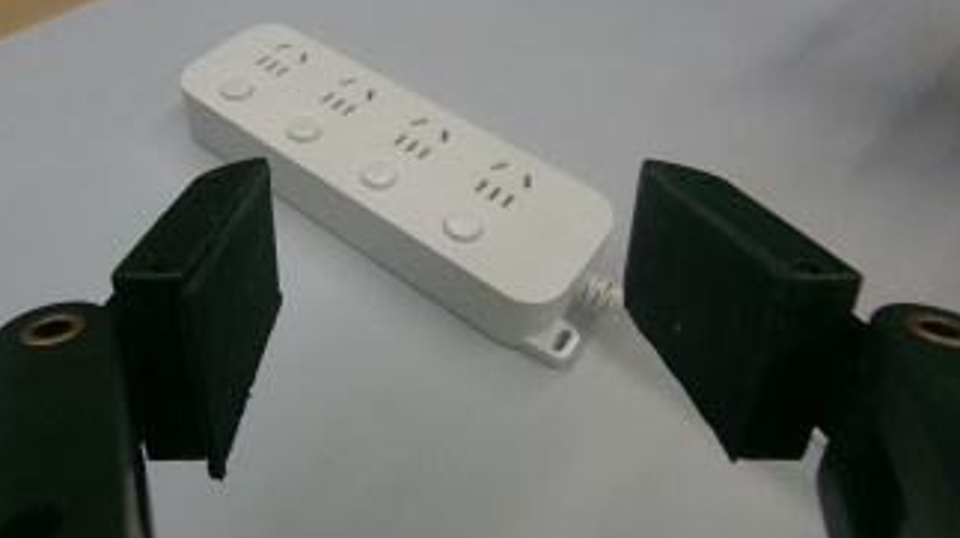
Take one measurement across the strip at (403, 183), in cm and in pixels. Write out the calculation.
True size ≈ 7.4 cm
Edges: (365, 252), (445, 109)
Apparent size = sqrt((445 - 365)^2 + (252 - 109)^2) = 164 px
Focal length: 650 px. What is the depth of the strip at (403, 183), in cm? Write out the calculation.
Depth = focal length * true size / apparent size = 650 * 7.4 / 164 = 29.3 cm
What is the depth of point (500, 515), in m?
0.211
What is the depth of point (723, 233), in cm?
8.5
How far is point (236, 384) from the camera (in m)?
0.089
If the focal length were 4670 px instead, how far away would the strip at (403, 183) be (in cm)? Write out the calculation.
Depth = focal length * true size / apparent size = 4670 * 7.4 / 164 = 210.7 cm
